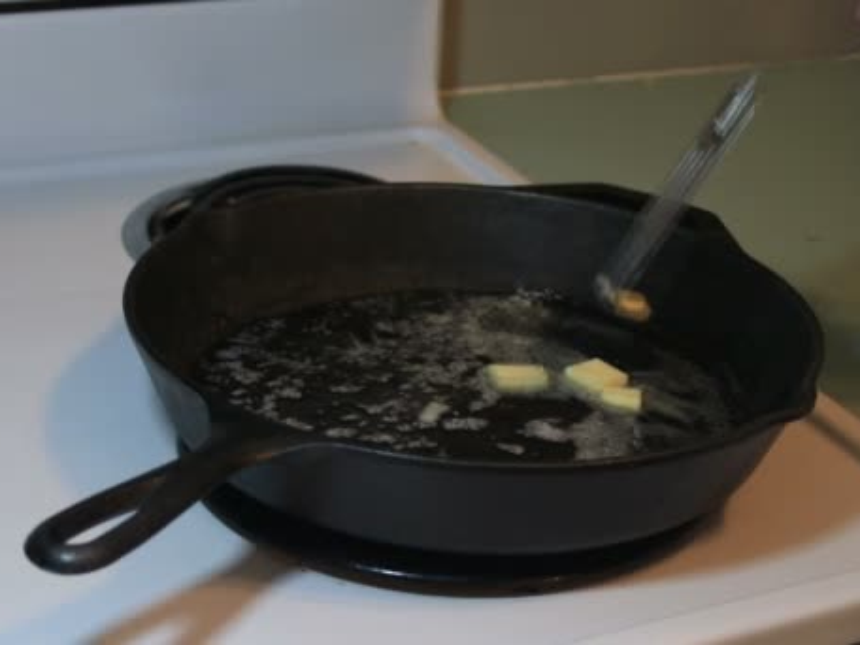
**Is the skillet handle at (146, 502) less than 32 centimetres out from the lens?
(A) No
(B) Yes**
(A)

